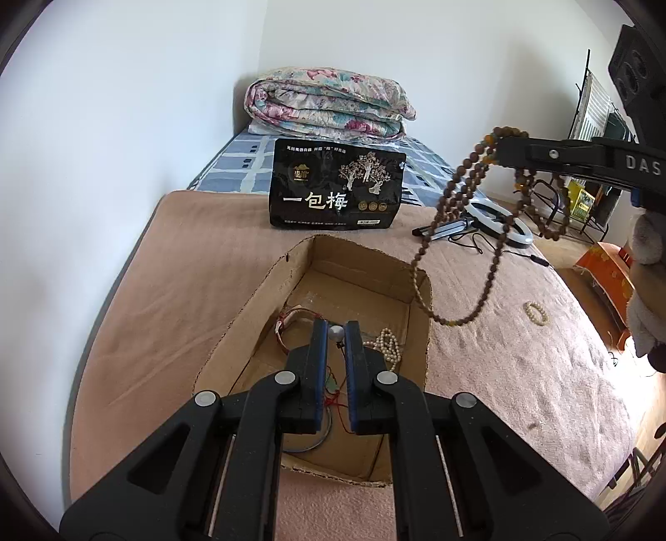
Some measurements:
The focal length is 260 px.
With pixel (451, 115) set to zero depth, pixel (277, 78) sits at -23.7 in.
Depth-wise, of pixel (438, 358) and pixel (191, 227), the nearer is pixel (438, 358).
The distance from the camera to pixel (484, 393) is 9.8 in.
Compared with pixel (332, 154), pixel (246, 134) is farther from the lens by 22.0 in.
